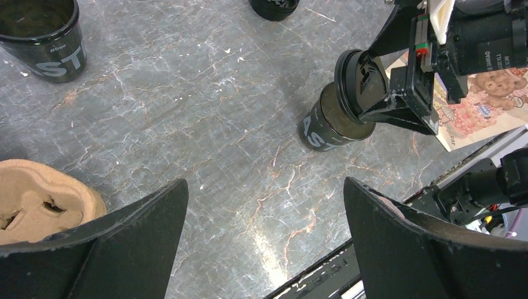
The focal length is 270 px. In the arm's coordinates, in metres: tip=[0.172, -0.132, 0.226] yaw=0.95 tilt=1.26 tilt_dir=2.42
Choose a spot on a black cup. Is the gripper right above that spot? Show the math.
Black cup: pixel (55, 58)
Spot straight below the gripper: (211, 223)
Gap right in the picture ~ -0.188 m
Gap up in the picture ~ 0.161 m
Picture right, in the arm's axes = (cos(yaw), sin(yaw)) = (cos(0.95), sin(0.95)) = (0.582, 0.813)
Picture up, in the arm's axes = (-sin(yaw), cos(yaw)) = (-0.813, 0.582)
Move = gap right * picture right + gap up * picture up = -0.188 * (0.582, 0.813) + 0.161 * (-0.813, 0.582) = (-0.240, -0.059) m
Goal = tip + move = (0.172, -0.132) + (-0.240, -0.059) = (-0.068, -0.191) m
Length of the move = sqrt((-0.240)**2 + (-0.059)**2) = 0.247 m
Lined up (within 0.02 m)? 0.247 >= 0.02, so no
